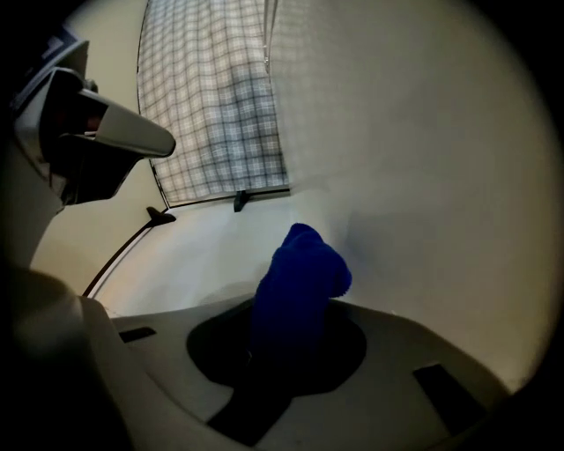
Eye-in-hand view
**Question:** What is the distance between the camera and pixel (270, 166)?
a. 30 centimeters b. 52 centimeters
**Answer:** b

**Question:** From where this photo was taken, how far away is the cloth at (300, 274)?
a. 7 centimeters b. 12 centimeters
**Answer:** a

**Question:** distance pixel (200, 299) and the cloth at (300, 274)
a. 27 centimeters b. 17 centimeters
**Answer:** a

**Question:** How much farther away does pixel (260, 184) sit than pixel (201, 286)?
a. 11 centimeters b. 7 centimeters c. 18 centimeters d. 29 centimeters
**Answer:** d

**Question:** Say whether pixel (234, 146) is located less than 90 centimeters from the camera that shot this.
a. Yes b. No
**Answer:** a

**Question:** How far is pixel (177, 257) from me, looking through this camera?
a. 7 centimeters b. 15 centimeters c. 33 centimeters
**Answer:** c

